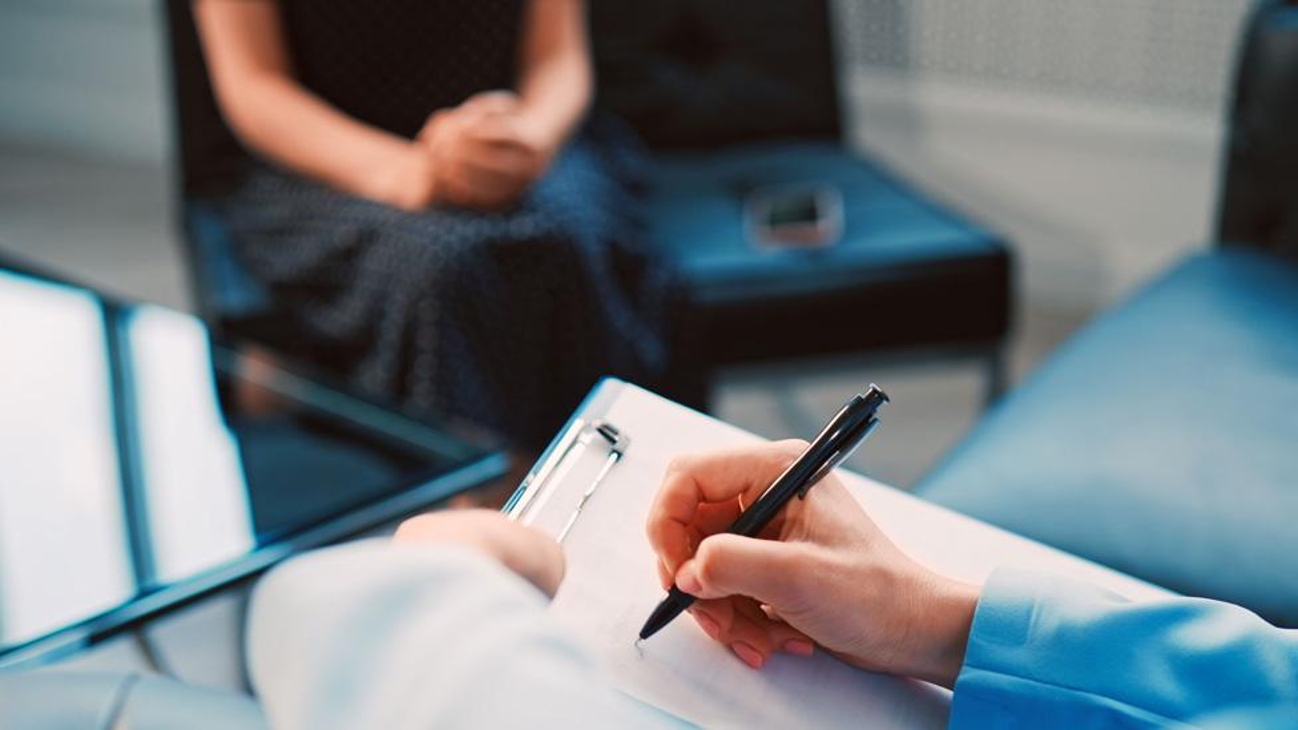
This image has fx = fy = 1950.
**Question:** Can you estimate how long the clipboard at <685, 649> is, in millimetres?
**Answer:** 312mm

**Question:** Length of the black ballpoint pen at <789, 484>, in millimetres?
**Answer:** 156mm

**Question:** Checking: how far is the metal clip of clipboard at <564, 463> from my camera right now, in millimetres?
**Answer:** 941mm

